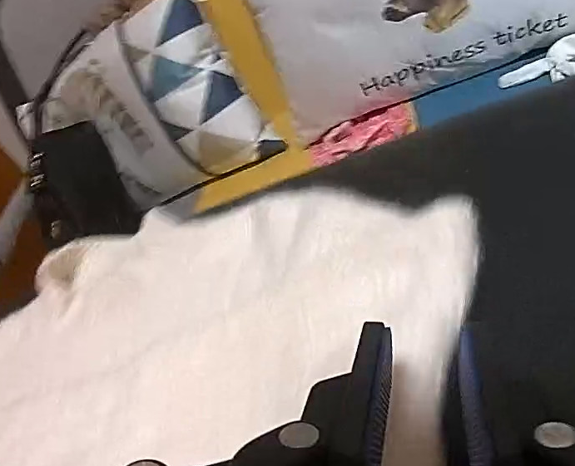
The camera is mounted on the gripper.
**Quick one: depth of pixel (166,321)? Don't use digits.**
twenty-eight centimetres

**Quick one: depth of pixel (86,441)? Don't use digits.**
twenty-six centimetres

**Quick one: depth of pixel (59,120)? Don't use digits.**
eighty-five centimetres

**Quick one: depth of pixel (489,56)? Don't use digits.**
fifty-seven centimetres

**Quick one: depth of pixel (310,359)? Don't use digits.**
twenty centimetres

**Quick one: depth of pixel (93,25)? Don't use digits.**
seventy-eight centimetres

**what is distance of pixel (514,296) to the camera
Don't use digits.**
eighteen centimetres

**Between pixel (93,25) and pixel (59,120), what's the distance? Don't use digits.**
eighteen centimetres

